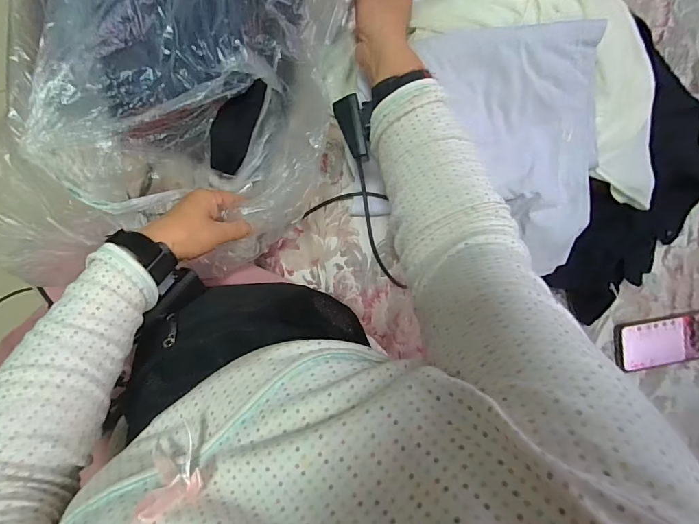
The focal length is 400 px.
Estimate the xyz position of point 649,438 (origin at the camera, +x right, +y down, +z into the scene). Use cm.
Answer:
(13.3, 7.9, 19.3)

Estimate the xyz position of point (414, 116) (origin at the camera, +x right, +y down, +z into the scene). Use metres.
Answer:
(0.061, -0.139, 0.390)

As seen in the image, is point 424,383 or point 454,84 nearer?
point 424,383

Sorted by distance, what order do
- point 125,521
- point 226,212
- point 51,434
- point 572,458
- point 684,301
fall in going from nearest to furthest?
point 572,458 < point 125,521 < point 51,434 < point 226,212 < point 684,301

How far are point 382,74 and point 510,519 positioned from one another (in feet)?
1.262

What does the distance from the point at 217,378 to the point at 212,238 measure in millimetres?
154

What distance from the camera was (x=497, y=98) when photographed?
485 millimetres

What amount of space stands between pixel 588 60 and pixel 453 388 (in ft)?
1.481

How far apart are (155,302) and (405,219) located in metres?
0.247

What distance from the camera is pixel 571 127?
0.509 metres

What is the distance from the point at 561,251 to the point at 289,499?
17.89 inches

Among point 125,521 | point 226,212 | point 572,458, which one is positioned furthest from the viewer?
point 226,212

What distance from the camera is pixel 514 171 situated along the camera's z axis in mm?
504

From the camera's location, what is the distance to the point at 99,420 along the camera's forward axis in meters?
0.304

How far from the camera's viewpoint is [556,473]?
0.172 m

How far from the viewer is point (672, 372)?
67.9 centimetres

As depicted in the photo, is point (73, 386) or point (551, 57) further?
point (551, 57)

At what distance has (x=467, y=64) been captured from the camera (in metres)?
0.465

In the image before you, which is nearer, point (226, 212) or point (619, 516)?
point (619, 516)

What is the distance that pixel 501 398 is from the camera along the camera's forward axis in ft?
0.724

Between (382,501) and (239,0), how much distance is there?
39.8cm

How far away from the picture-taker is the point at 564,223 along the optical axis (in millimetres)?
509

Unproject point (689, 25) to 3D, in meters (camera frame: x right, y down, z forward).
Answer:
(0.490, -0.345, 0.635)
